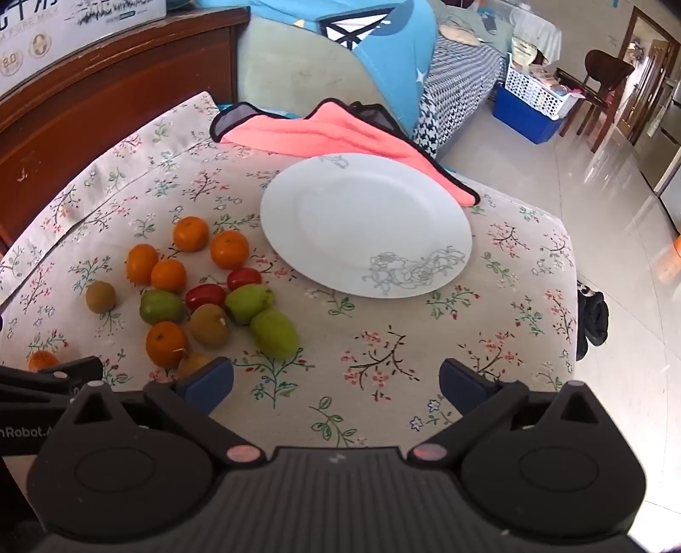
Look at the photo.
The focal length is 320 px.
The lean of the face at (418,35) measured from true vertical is 2°.
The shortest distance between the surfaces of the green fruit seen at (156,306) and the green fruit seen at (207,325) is 12 mm.
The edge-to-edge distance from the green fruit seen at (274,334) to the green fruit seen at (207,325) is 16 mm.
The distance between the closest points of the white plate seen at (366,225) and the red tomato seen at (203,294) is 55 mm.
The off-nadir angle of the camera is 38°.
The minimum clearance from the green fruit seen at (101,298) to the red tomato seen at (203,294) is 67 mm.
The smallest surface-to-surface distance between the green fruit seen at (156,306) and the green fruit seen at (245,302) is 34 mm.
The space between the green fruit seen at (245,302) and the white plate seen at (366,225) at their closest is 31 mm.
